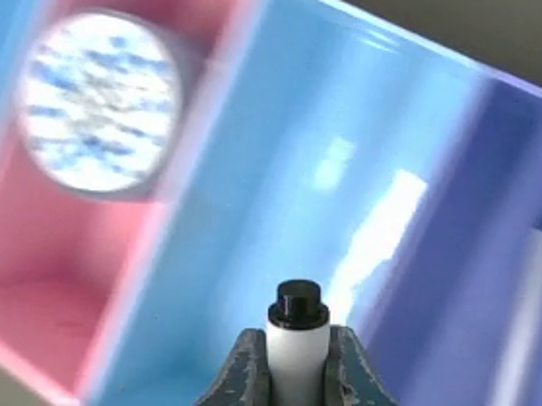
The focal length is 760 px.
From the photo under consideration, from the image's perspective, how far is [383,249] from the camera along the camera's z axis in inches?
11.58

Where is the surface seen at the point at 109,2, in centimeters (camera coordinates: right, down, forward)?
(-6.1, -7.5, 29.7)

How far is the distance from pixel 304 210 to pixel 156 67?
8.8 cm

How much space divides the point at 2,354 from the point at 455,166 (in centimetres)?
17.9

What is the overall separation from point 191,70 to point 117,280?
0.120 m

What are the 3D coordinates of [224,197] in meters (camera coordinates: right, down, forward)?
(-0.017, -0.002, 0.294)

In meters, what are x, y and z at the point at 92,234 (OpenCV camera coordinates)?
(-0.081, 0.015, 0.353)

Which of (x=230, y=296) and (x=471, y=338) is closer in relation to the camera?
(x=471, y=338)

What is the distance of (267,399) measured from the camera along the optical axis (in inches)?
4.14

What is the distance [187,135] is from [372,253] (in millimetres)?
88

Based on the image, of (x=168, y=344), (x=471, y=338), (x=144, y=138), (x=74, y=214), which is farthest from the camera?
(x=74, y=214)

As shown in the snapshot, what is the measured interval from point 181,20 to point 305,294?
232mm

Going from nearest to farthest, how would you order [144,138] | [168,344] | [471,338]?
[144,138] → [471,338] → [168,344]

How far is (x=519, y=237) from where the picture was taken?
0.273m

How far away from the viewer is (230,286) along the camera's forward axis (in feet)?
1.056

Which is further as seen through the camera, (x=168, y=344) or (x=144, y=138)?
(x=168, y=344)

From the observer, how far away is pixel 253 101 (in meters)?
0.280

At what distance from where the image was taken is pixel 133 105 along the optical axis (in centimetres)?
25.9

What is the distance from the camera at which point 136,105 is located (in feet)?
0.848

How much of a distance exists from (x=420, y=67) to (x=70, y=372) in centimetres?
17.2

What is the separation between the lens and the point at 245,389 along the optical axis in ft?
0.351

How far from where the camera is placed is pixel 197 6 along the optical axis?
33.1cm

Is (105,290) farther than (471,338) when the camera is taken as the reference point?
Yes
